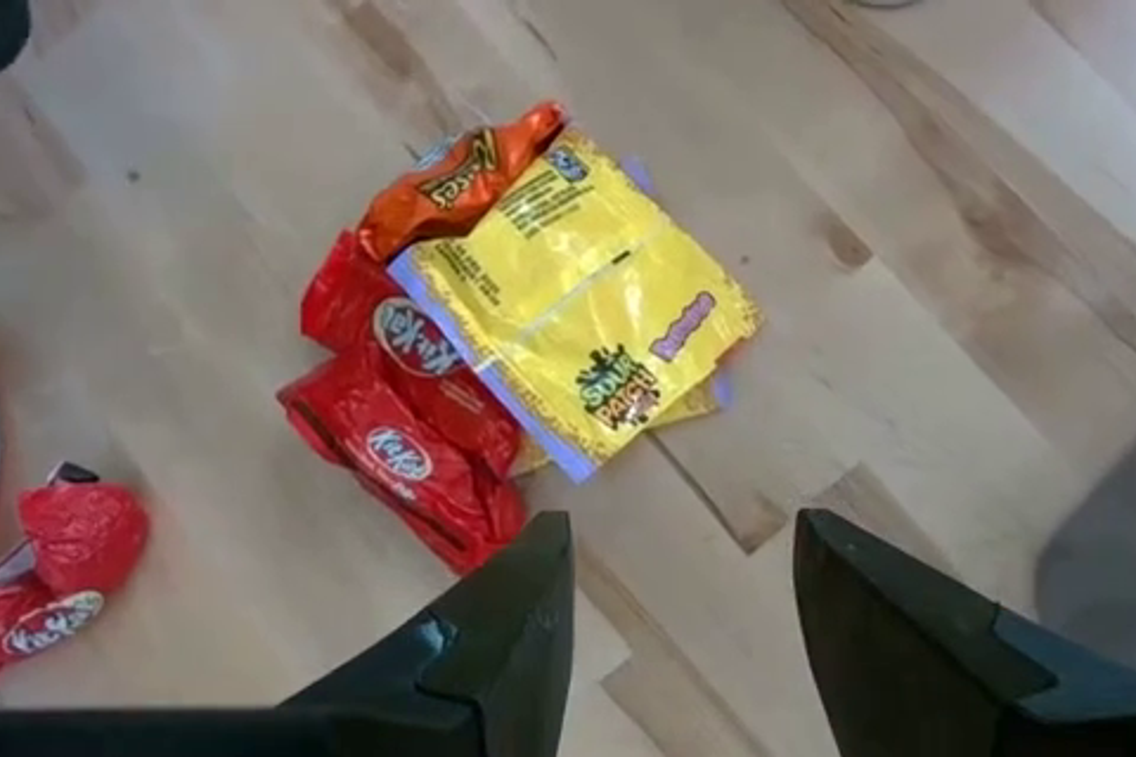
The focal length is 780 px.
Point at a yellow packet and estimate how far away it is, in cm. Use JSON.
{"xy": [583, 303], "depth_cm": 21.5}
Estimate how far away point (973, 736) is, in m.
0.067
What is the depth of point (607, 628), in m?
0.227
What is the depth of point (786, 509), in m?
0.226
